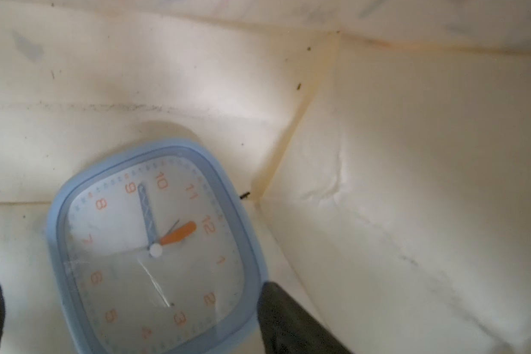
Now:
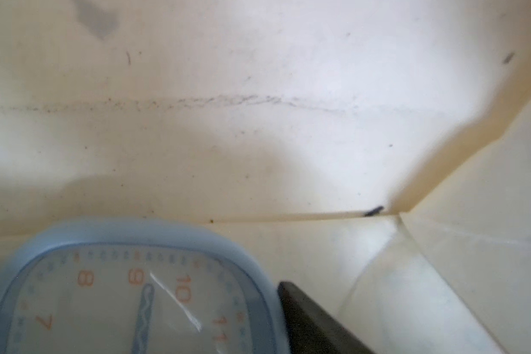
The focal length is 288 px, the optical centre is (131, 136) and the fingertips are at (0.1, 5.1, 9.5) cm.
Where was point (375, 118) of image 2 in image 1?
[225, 123]
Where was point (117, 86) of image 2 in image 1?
[45, 93]
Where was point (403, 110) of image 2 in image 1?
[240, 118]
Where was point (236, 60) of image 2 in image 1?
[126, 80]
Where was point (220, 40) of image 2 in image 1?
[113, 66]
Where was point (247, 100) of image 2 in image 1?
[138, 108]
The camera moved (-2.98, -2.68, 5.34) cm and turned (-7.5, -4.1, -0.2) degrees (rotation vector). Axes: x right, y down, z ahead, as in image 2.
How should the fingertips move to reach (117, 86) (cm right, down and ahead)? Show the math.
Match in image 1: (45, 93)
Lens distortion: small
Without the rotation = (45, 93) rotated by (7.5, 4.1, 0.2) degrees = (65, 54)
Parallax in x = 65 - 117 = -52 px
Pixels from centre = 65 - 131 = -66 px
Depth = (focal length × move right - pixels from centre × move ahead) / parallax = (288 × (-2.98) - (-66) × 5.34) / (-52) = (-858.24 - (-352.44)) / (-52) = -505.8 / (-52) = 9.7 cm
Right of the camera = (x - centre x) × depth / focal length = (117 - 131) × 9.7 / 288 = -0.5 cm
Down from the camera = (y - centre y) × depth / focal length = (86 - 136) × 9.7 / 288 = -1.7 cm
Offset = (right, down, depth) - fingertips = (-0.5, -1.7, 9.7) - (0.1, 5.1, 9.5) = (-0.6, -6.8, 0.2) cm
Between the fingers? no
